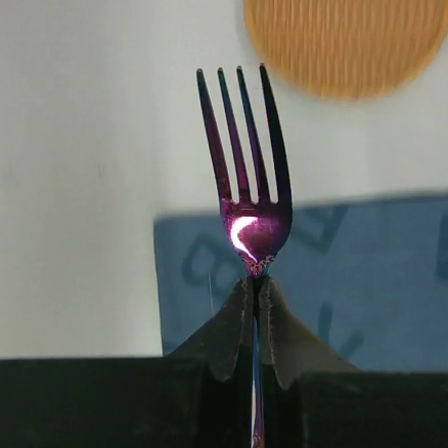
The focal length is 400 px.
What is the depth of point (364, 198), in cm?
33.9
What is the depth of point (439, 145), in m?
0.338
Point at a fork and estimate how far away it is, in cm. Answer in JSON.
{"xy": [257, 226], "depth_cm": 13.7}
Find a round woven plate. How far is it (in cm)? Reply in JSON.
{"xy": [344, 45], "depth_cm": 33.6}
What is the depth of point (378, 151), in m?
0.341
